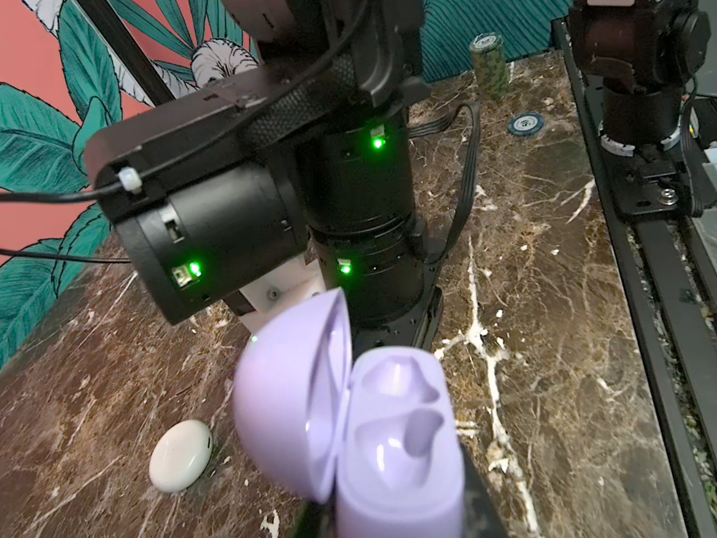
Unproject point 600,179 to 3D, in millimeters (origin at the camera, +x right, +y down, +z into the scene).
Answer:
(231, -81, 368)

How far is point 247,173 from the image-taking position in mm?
153

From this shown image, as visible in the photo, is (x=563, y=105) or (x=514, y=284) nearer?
(x=514, y=284)

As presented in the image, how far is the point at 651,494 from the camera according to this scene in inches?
8.98

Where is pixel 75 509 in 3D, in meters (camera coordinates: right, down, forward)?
(-0.233, 0.185, 0.390)

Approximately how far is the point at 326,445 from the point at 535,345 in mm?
273

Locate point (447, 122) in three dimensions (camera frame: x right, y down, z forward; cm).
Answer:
(11.9, -18.2, 52.2)

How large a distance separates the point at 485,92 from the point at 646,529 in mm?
454

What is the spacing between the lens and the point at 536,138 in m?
0.438

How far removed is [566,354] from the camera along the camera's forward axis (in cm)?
29.0

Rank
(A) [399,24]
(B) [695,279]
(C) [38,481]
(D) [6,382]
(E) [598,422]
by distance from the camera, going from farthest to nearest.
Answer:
(D) [6,382] → (C) [38,481] → (B) [695,279] → (E) [598,422] → (A) [399,24]

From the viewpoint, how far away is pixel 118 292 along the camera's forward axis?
58.1cm

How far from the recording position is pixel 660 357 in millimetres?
265

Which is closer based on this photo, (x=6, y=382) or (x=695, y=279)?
(x=695, y=279)

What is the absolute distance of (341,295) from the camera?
9.3 cm

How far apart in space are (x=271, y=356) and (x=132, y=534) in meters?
0.364

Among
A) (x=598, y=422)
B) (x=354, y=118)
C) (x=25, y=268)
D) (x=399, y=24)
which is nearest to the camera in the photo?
(x=399, y=24)

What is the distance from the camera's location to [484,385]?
0.303 m

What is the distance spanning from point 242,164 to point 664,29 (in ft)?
0.993

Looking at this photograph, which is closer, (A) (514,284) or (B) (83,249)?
(A) (514,284)

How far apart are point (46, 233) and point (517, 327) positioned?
2.272 feet

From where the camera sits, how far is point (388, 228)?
196 mm

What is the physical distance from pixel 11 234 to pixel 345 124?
66.9cm
